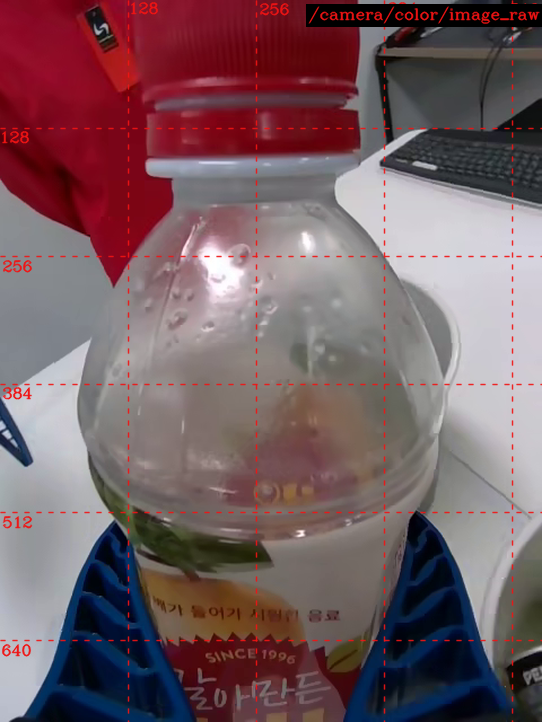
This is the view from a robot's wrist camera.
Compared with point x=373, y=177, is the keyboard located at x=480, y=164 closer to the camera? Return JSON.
{"answer": true}
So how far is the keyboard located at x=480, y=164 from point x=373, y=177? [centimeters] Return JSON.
{"answer_cm": 21.9}
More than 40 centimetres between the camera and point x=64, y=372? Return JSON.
{"answer": true}
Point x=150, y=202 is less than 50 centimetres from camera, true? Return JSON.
{"answer": false}
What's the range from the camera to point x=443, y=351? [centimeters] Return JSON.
{"answer_cm": 35.5}
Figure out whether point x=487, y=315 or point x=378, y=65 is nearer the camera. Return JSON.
{"answer": "point x=487, y=315"}
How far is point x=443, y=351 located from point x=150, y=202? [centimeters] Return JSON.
{"answer_cm": 62.9}
